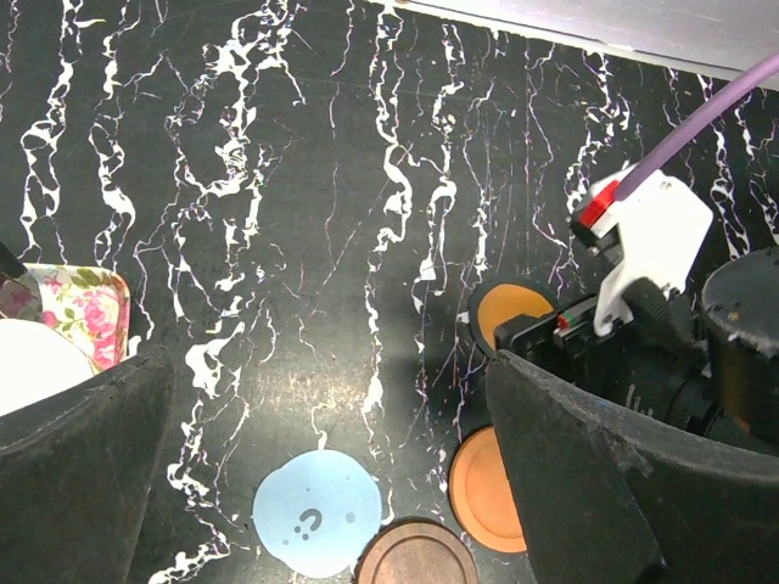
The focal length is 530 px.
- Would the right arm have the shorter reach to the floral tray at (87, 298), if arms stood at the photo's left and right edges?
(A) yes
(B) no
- (B)
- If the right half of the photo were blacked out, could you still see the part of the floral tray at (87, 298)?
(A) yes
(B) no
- (A)
